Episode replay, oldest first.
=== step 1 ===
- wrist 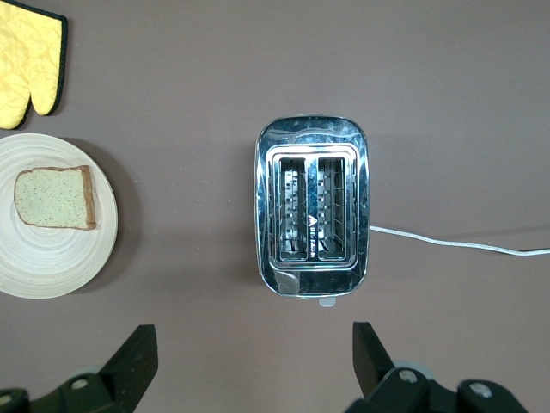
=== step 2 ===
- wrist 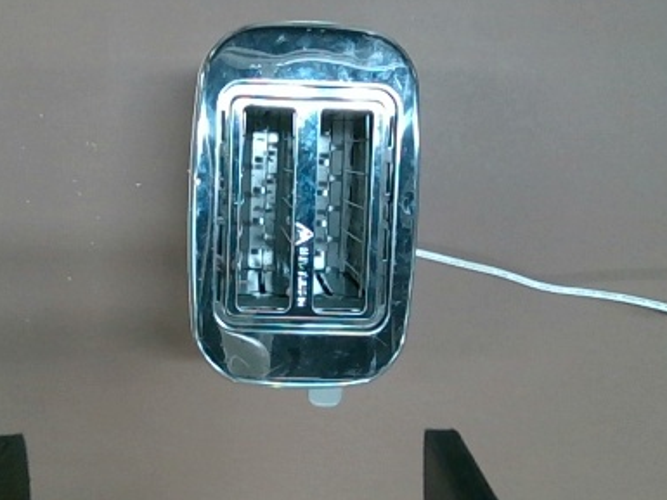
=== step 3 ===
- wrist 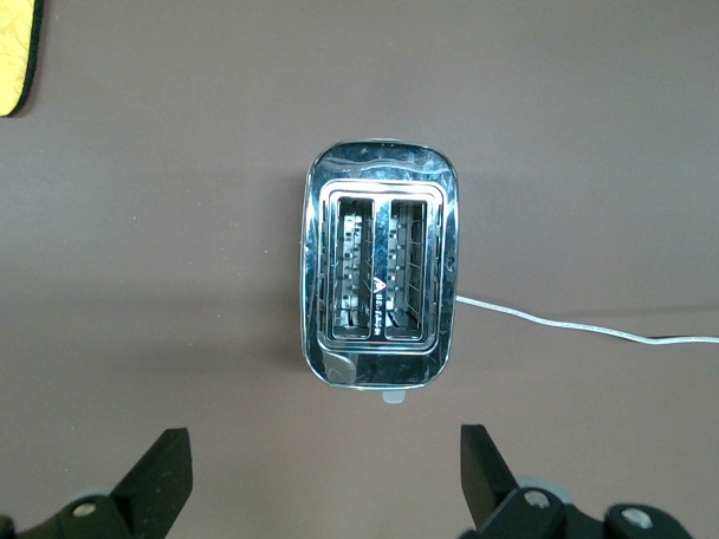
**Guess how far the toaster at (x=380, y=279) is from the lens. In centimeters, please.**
45.2 cm from the camera.

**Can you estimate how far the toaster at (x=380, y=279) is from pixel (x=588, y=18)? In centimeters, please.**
They're about 48.3 cm apart.

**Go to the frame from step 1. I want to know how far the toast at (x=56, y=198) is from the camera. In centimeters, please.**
Estimated at 59.7 cm.

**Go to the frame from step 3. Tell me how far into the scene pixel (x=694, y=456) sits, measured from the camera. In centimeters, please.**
Depth: 67.3 cm.

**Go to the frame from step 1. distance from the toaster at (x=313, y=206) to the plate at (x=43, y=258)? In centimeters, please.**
53.5 cm

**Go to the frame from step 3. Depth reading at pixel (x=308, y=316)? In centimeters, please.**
Estimated at 45.6 cm.

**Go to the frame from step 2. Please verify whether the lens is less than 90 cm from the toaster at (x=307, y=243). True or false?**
true

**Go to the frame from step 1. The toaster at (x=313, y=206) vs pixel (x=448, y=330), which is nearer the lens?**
The toaster at (x=313, y=206) is closest.

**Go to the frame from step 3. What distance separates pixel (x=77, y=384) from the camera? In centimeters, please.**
Somewhere near 62.4 cm.

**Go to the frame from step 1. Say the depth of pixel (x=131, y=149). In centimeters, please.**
About 62.5 cm.

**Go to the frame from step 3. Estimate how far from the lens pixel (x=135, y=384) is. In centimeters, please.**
It's about 62.8 cm away.

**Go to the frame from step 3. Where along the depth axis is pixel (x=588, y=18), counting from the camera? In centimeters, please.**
61.5 cm, roughly.

